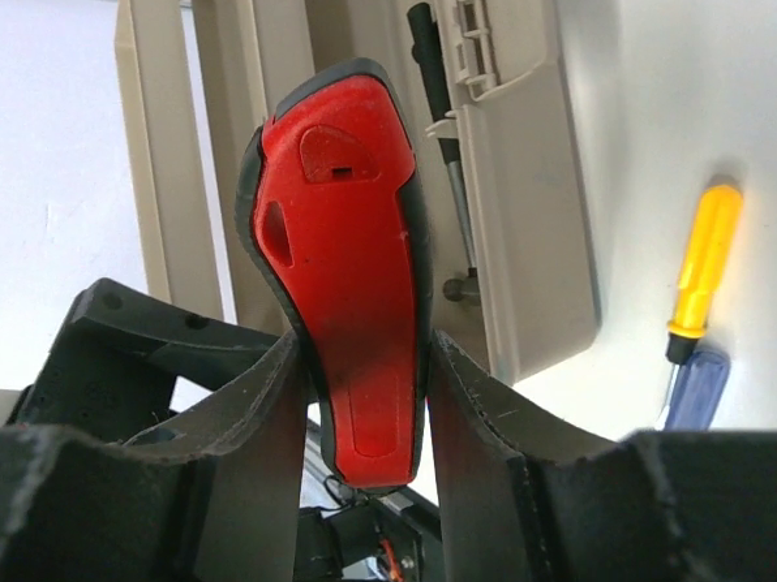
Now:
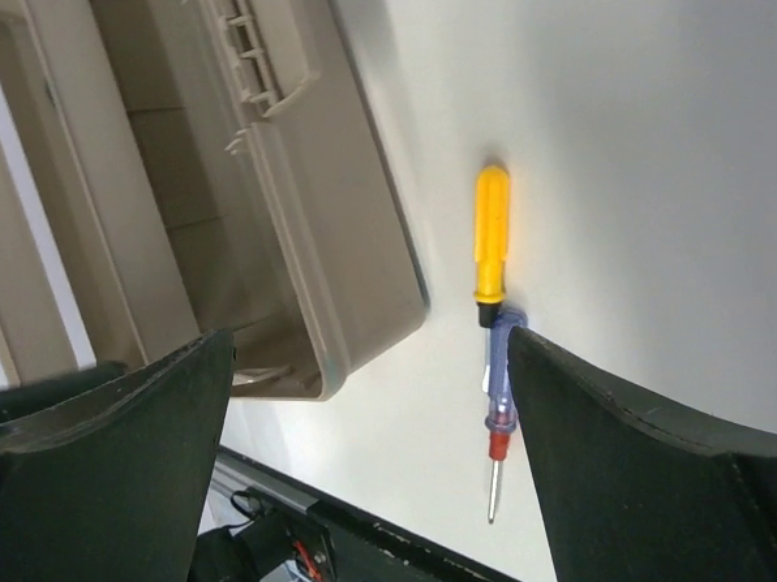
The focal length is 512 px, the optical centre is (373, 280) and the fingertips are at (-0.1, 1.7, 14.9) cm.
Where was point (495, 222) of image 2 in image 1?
[716, 247]
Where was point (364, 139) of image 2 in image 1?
[562, 138]
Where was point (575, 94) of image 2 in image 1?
out of view
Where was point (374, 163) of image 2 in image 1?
[569, 163]
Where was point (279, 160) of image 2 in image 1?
[483, 148]
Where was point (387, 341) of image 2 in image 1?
[554, 358]
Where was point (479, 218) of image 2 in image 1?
[695, 239]
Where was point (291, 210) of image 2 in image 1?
[487, 201]
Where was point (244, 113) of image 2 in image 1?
[457, 95]
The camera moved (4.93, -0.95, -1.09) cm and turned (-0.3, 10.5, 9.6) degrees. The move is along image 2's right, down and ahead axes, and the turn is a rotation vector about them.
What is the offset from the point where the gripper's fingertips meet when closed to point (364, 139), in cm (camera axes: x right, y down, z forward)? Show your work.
Match in image 1: (562, 138)
Lens distortion: small
Without the rotation = (562, 138) rotated by (0.3, -10.5, -9.6) degrees = (437, 121)
Parallax in x = 437 - 364 = 73 px
Pixels from centre = 437 - 373 = 64 px
Depth = (focal length · move right - pixels from centre · move ahead) / parallax = (512 · 4.93 - 64 · (-1.09)) / 73 = (2524.16 - (-69.76)) / 73 = 2593.92 / 73 = 35.5 cm
Right of the camera = (x - centre x) · depth / focal length = (364 - 373) · 35.5 / 512 = -0.6 cm
Down from the camera = (y - centre y) · depth / focal length = (139 - 280) · 35.5 / 512 = -9.8 cm
From the fingertips = (right, down, depth) - fingertips = (-0.6, -9.8, 35.5) - (-0.1, 1.7, 14.9) = (-0.5, -11.5, 20.6) cm
If I closed now, would that point be between the fingertips? no
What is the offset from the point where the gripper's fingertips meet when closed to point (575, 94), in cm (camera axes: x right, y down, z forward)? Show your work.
Match in image 1: out of view, so can't triangulate
Estimated depth ≈ 25.4 cm
Right of the camera = (x - centre x) · depth / focal length = (575 - 373) · 25.4 / 512 = 10.0 cm
Down from the camera = (y - centre y) · depth / focal length = (94 - 280) · 25.4 / 512 = -9.2 cm
From the fingertips = (right, down, depth) - fingertips = (10.0, -9.2, 25.4) - (-0.1, 1.7, 14.9) = (10.1, -10.9, 10.5) cm
If I closed now, would that point be between the fingertips? no
